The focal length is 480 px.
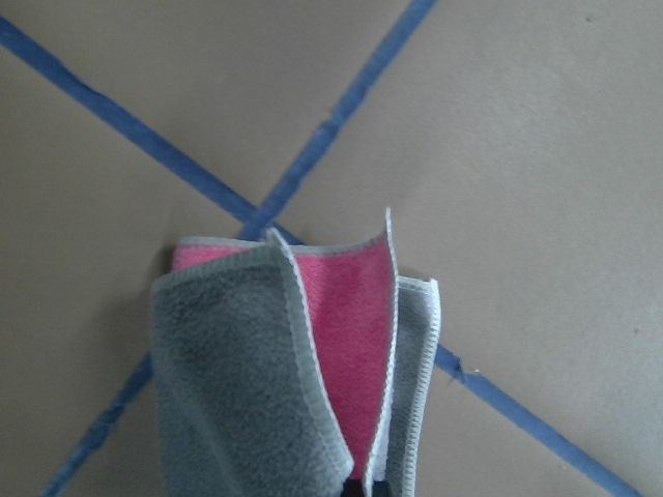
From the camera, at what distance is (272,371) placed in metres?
0.186

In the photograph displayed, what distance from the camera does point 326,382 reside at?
0.211 metres

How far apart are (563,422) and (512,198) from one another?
0.128m

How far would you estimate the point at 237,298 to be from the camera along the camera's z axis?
196 millimetres

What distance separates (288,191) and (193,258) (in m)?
0.055

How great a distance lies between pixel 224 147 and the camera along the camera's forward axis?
0.749 feet

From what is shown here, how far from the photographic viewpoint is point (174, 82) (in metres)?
0.223

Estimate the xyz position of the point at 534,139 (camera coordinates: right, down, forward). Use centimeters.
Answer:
(10.6, -5.9, 25.4)

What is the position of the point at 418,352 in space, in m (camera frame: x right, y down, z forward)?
(0.042, 0.049, 0.233)

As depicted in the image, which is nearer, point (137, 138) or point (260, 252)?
point (260, 252)

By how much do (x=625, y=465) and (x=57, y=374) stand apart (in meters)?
0.307

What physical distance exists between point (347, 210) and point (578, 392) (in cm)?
16.5

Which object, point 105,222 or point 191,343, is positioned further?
point 105,222

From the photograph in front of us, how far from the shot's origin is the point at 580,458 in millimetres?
270

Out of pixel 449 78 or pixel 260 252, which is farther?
pixel 449 78

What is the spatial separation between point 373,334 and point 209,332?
72mm

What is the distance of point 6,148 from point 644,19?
12.89 inches

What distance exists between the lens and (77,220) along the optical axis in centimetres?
21.7

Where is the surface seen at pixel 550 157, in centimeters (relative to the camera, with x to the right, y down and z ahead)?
(11.6, -5.0, 25.6)

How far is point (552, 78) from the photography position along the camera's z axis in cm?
25.3

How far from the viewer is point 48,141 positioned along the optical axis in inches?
8.43

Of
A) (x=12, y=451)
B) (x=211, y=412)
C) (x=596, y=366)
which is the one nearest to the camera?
(x=211, y=412)

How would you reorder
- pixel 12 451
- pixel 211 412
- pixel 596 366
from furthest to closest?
pixel 596 366 > pixel 12 451 > pixel 211 412
